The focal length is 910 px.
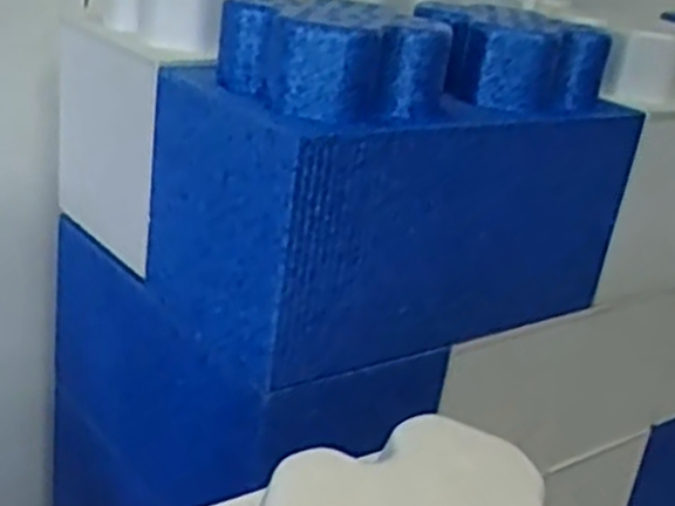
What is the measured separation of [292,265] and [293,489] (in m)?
0.21

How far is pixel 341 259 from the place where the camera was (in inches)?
20.01

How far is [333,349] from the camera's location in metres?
0.53

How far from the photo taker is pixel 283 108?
494 millimetres

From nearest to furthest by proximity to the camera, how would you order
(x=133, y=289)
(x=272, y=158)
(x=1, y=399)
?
(x=272, y=158)
(x=133, y=289)
(x=1, y=399)

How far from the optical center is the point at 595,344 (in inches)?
36.44

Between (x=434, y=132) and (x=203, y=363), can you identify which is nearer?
(x=434, y=132)

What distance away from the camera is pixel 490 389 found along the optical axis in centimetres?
102.4

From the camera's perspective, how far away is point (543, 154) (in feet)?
1.94

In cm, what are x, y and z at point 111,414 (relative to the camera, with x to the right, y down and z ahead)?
(-17.3, 12.4, 69.4)

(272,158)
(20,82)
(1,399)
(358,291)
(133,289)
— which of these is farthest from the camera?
(1,399)

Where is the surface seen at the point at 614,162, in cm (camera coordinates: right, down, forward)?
(19.0, -6.2, 63.1)

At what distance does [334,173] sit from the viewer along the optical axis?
0.48 meters

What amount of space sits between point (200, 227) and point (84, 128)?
0.16m

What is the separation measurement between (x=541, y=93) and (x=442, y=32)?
0.308 feet

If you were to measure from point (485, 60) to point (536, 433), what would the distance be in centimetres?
56.2

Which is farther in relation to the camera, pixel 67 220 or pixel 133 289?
pixel 67 220

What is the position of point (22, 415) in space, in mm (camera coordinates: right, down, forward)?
(-284, 146, 813)

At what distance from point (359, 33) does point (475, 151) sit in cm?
11.1

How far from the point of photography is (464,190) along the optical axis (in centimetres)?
54.9

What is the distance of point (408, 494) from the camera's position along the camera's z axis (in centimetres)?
30.8
